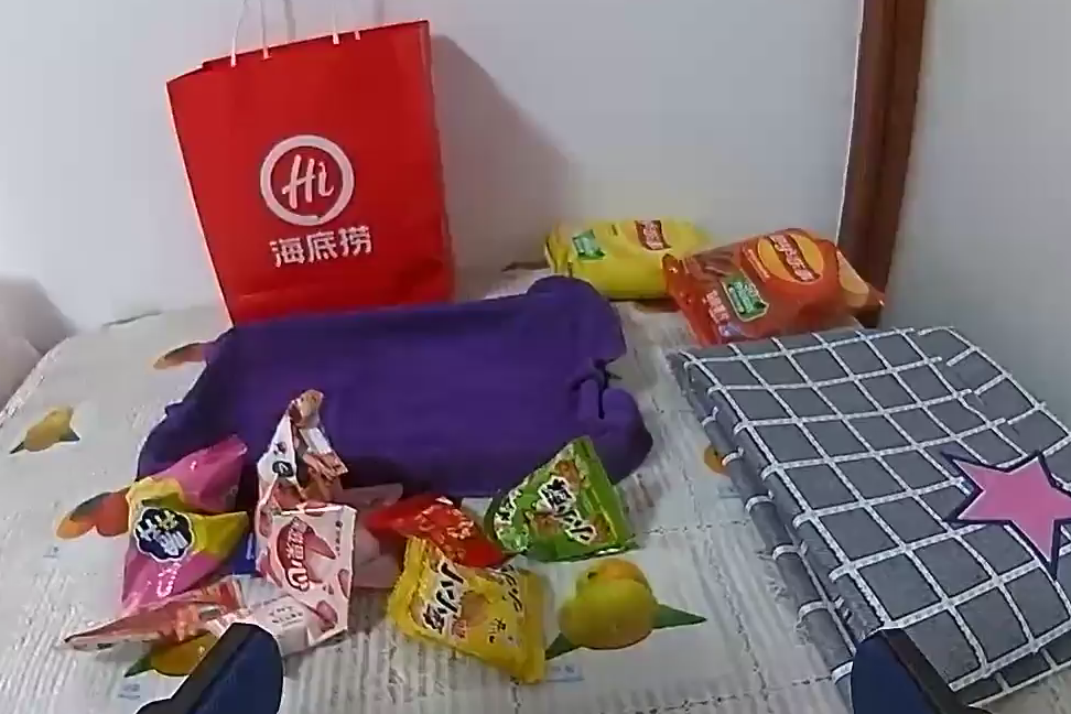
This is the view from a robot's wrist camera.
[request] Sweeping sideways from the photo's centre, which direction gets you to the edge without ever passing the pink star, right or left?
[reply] left
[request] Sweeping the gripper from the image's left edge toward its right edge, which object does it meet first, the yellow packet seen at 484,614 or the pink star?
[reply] the yellow packet
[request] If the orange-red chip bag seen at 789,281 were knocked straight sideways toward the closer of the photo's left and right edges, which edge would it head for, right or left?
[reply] right
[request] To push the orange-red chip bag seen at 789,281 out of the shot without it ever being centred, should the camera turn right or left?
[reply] left
